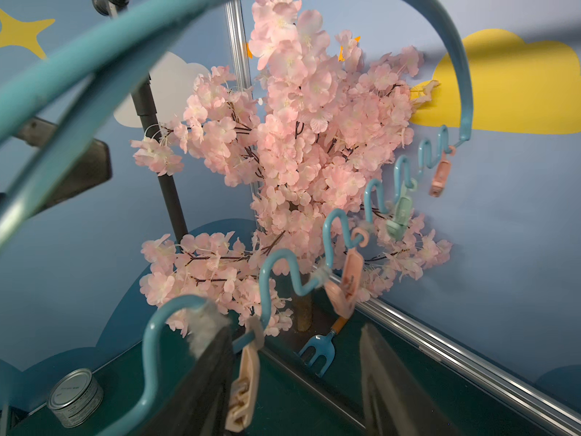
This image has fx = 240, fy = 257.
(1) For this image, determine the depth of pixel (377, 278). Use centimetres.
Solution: Looks like 51 cm.
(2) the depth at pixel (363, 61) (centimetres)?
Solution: About 46 cm.
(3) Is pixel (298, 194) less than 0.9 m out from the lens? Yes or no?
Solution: Yes.
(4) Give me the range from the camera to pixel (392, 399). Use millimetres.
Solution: Close to 71 mm.
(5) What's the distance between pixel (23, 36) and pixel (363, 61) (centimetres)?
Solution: About 62 cm apart.
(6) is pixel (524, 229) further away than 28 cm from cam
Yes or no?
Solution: Yes.
